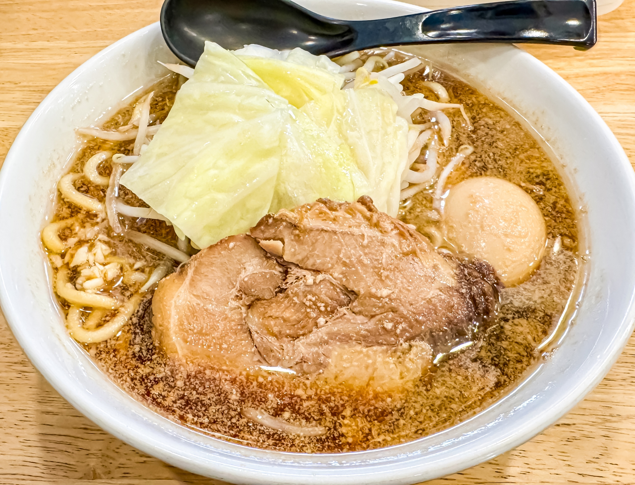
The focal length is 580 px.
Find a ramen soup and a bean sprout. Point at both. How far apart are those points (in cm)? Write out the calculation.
Ramen soup: pixel (312, 248), depth ≈ 17.3 cm
Bean sprout: pixel (281, 423), depth ≈ 17.0 cm
Gap across the image ≈ 5.2 cm
Depth gap = 17.3 - 17.0 = 0.3 cm
Straight-line distance = √(gap across the image² + depth gap²) = √(5.2² + 0.3²) = 5.2 cm
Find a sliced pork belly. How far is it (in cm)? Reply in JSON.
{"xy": [323, 296], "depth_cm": 17.4}
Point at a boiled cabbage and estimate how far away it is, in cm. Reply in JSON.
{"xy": [266, 143], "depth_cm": 18.6}
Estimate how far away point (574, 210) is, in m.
0.201
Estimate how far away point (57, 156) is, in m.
0.206
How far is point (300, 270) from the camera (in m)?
0.175
